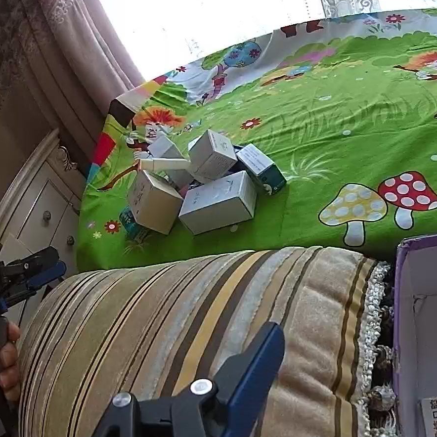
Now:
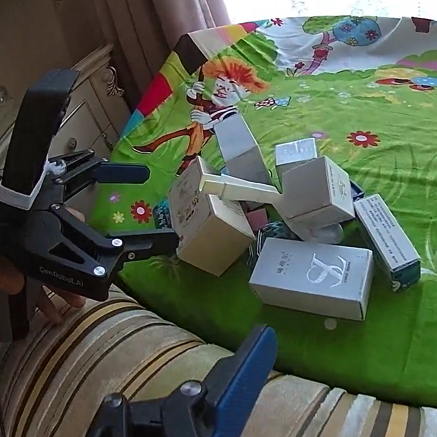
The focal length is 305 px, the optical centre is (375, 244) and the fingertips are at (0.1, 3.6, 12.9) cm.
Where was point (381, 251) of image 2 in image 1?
[252, 169]
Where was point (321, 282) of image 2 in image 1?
[217, 197]
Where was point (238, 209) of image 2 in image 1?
[168, 182]
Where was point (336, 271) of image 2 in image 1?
[225, 188]
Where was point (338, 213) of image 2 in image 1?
[222, 158]
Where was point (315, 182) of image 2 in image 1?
[205, 145]
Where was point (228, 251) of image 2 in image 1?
[168, 213]
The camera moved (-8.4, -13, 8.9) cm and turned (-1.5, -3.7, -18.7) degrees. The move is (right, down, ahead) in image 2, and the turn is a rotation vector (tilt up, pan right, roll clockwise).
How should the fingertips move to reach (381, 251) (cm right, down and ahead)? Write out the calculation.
In image 1: (252, 169)
Lens distortion: too large to triangulate
Depth ≈ 21.7 cm
Right of the camera = (x - centre x) · depth / focal length = (381 - 375) · 21.7 / 305 = 0.4 cm
Down from the camera = (y - centre y) · depth / focal length = (251 - 244) · 21.7 / 305 = 0.5 cm
Offset = (right, down, depth) - fingertips = (0.4, 0.5, 21.7) - (0.1, 3.6, 12.9) = (0.3, -3.1, 8.8) cm
Between the fingers? no
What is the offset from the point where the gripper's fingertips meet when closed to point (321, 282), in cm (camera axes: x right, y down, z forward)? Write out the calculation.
In image 1: (217, 197)
Lens distortion: too large to triangulate
Depth ≈ 20.2 cm
Right of the camera = (x - centre x) · depth / focal length = (321 - 375) · 20.2 / 305 = -3.6 cm
Down from the camera = (y - centre y) · depth / focal length = (282 - 244) · 20.2 / 305 = 2.5 cm
Offset = (right, down, depth) - fingertips = (-3.6, 2.5, 20.2) - (0.1, 3.6, 12.9) = (-3.7, -1.1, 7.3) cm
Between the fingers? no
